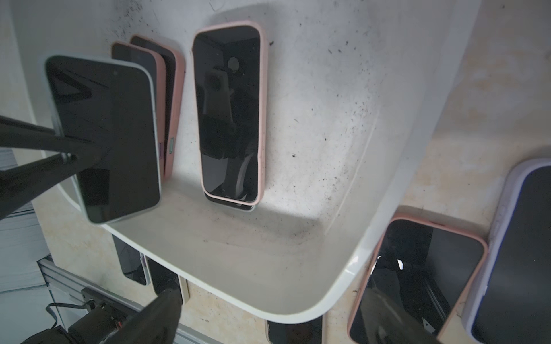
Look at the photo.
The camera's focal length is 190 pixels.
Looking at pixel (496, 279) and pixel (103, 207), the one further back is pixel (103, 207).
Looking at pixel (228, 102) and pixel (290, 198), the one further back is pixel (290, 198).
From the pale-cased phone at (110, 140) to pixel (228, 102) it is one hundred thirteen millimetres.
